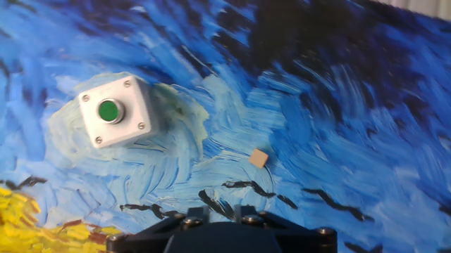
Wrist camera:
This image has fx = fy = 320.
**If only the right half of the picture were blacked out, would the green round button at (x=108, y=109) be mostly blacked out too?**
No

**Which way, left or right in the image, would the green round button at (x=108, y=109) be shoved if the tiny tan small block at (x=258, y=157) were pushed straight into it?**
Left

